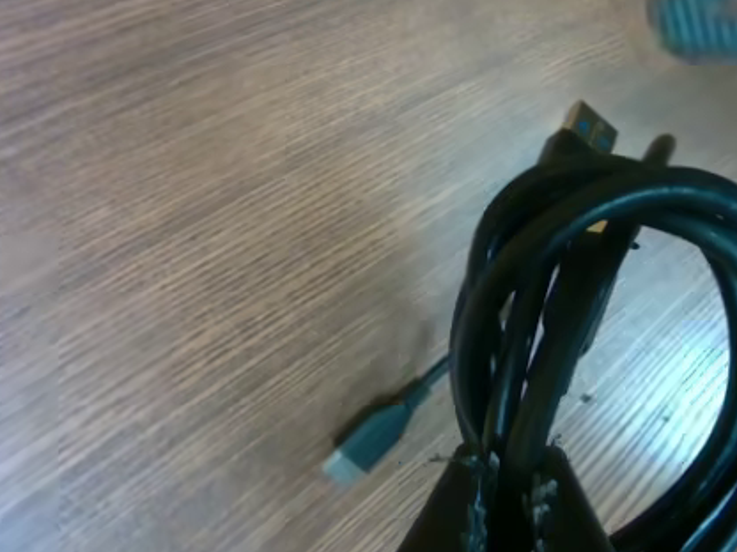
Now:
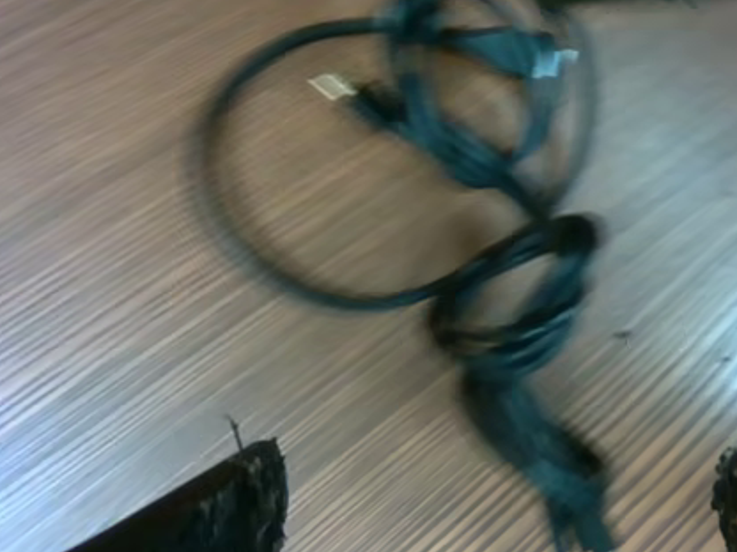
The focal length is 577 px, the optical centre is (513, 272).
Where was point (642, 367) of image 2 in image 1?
[603, 425]
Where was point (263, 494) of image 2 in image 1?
on the gripper
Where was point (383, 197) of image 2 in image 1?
[391, 273]
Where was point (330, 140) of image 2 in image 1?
[345, 220]
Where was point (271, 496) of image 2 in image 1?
on the gripper
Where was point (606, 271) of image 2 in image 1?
hidden
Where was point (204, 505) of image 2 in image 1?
on the gripper
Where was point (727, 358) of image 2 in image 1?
[667, 417]
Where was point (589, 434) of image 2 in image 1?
hidden
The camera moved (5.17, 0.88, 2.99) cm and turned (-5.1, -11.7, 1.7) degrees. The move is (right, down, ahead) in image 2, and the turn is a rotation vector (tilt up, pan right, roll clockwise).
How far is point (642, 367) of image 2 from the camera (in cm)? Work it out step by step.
Match in image 1: (603, 425)
Lens distortion: small
Without the rotation = (603, 425) rotated by (5.1, 11.7, -1.7) degrees = (730, 373)
Disparity in x = 730 - 642 = 88 px
Pixels from centre = 730 - 513 = 217 px
Depth = (focal length * move right - pixels from centre * move ahead) / disparity = (577 * 5.17 - 217 * 2.99) / 88 = (2983.09 - 648.83) / 88 = 2334.26 / 88 = 26.5 cm
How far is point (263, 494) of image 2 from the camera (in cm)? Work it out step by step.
Match in image 1: it moves with the camera, so can't triangulate
Depth by eye: about 8.6 cm
